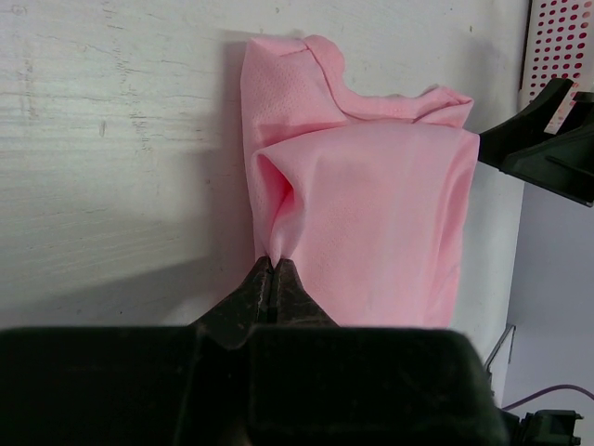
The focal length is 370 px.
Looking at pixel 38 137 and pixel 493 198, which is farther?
pixel 493 198

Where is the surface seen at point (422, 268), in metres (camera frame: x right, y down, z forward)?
(0.096, 0.030, 0.263)

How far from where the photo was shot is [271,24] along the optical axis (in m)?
0.16

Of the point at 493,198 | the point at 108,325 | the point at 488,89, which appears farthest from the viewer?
the point at 493,198

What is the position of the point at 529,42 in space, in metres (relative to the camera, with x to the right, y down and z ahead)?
(0.331, -0.254, 0.498)

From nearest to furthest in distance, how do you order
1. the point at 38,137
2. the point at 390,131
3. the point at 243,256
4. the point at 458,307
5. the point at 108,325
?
the point at 38,137
the point at 108,325
the point at 243,256
the point at 390,131
the point at 458,307

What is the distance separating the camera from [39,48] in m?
0.10

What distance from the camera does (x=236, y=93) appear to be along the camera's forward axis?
0.15 m

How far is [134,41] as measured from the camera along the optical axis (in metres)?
0.12

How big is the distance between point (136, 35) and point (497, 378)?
0.87 meters

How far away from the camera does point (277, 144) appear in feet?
0.46

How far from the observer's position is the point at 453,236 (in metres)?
0.32

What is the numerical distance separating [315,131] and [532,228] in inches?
28.66

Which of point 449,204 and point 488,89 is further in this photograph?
point 488,89

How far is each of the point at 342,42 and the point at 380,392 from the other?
20.2 centimetres

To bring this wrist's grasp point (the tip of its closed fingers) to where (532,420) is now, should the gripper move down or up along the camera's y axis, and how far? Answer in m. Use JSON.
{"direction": "down", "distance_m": 0.270}

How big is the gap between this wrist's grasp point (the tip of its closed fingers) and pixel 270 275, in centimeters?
2.7

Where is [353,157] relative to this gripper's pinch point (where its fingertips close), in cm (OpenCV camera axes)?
(3.5, -4.9, 2.1)

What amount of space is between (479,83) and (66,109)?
1.321ft

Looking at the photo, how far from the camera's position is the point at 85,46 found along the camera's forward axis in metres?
0.10

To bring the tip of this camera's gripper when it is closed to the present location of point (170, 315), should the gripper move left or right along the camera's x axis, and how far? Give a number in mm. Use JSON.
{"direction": "left", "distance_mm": 41}

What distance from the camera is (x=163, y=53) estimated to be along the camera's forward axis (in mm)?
123

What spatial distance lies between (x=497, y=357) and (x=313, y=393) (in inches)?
31.93

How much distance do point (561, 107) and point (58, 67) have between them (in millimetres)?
451

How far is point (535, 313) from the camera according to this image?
750mm

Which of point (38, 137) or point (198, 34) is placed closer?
point (38, 137)

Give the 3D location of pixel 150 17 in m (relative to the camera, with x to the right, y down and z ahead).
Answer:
(-0.046, -0.068, 0.118)
